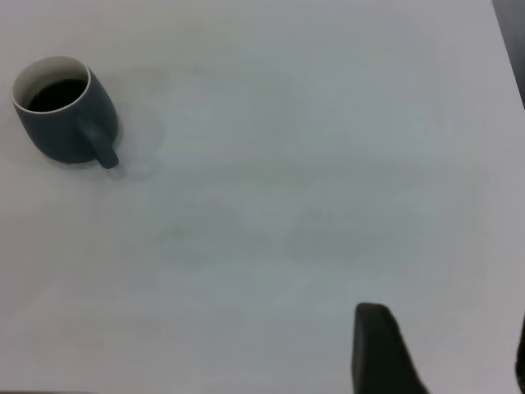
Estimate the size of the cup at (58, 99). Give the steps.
True size ≈ 11.6 cm
Opposite edges: (37, 60), (92, 158)
Size in the image = √((92 − 37)² + (158 − 60)²) = 112 px
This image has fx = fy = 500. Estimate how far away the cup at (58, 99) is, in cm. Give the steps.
Distance = focal length × true size / size in the image = 500 × 11.6 / 112 = 51.8 cm
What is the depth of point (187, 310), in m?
0.477
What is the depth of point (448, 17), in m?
0.669
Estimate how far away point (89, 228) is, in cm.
52.0
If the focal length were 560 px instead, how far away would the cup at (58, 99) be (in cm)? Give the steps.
Distance = focal length × true size / size in the image = 560 × 11.6 / 112 = 58.0 cm
